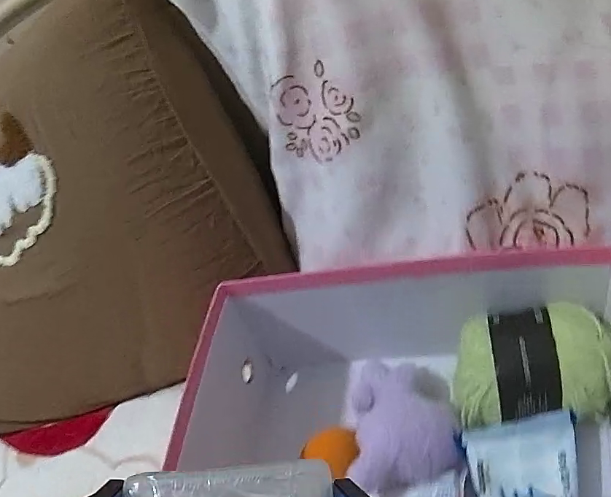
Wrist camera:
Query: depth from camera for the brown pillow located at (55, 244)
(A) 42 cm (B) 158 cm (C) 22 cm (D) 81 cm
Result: (A) 42 cm
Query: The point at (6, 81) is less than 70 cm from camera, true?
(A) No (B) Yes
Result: (B) Yes
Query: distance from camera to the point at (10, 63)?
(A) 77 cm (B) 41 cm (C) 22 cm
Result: (B) 41 cm
